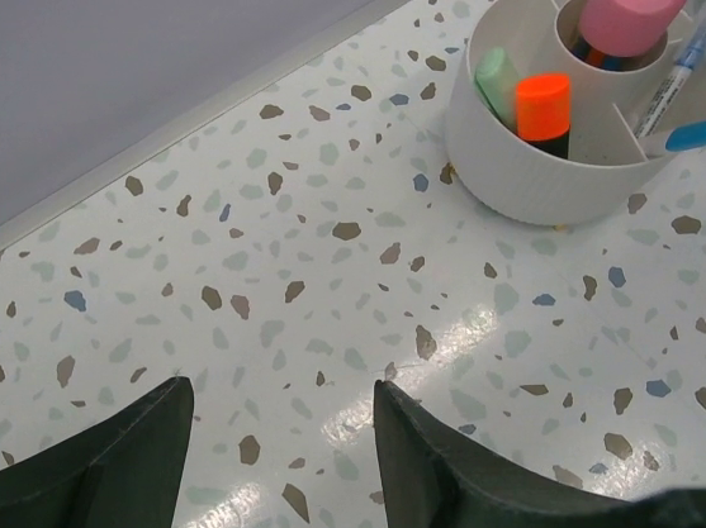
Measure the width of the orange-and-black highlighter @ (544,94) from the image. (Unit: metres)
~0.027 metres
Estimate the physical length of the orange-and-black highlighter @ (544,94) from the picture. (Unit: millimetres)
~42 millimetres
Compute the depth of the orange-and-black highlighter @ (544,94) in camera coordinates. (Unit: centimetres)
~25.3 centimetres
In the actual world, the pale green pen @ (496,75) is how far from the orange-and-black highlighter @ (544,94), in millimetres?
~29 millimetres
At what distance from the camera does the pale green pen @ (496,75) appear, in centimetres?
~26.7 centimetres
